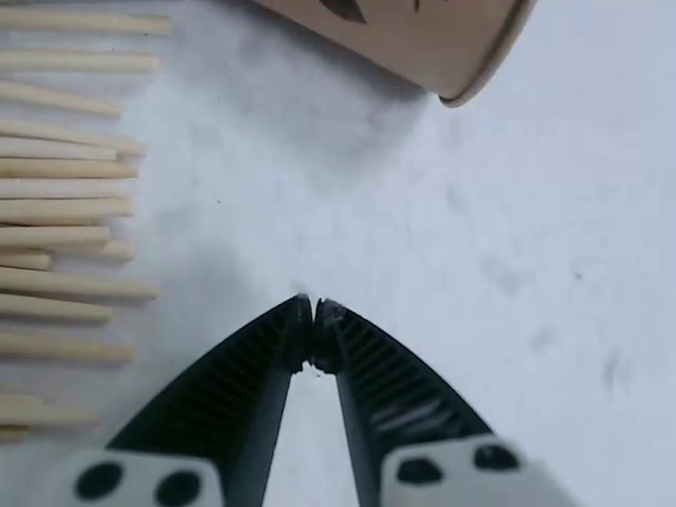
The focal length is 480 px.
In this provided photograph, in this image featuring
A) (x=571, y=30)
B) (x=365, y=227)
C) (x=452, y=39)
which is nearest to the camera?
(x=452, y=39)

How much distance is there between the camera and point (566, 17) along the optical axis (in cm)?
22.5

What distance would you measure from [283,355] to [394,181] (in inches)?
3.63

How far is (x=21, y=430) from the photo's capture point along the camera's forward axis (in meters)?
0.132

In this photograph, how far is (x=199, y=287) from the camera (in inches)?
5.97

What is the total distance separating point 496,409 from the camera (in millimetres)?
172

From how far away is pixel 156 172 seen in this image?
0.155 meters

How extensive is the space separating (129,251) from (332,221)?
0.218ft

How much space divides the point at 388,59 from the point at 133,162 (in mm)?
87

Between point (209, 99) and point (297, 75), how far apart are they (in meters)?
0.034

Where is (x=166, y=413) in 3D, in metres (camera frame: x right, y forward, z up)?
(-0.031, 0.090, -0.031)

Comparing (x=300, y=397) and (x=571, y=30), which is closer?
(x=300, y=397)

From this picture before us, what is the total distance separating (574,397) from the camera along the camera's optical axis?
0.182 meters

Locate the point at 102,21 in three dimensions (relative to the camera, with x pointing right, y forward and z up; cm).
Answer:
(-7.3, 15.2, 7.1)

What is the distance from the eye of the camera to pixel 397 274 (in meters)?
0.172

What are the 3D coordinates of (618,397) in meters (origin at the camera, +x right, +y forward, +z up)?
(0.112, 0.188, -0.059)

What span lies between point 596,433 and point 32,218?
20.7 cm

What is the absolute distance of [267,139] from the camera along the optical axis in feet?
0.553

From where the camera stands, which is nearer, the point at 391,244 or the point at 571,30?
the point at 391,244

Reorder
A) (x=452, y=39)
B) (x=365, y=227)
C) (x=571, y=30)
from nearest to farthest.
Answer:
(x=452, y=39) < (x=365, y=227) < (x=571, y=30)

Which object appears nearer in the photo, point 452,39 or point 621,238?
point 452,39

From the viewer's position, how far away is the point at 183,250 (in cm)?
15.3

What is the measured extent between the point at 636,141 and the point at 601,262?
6.5 cm
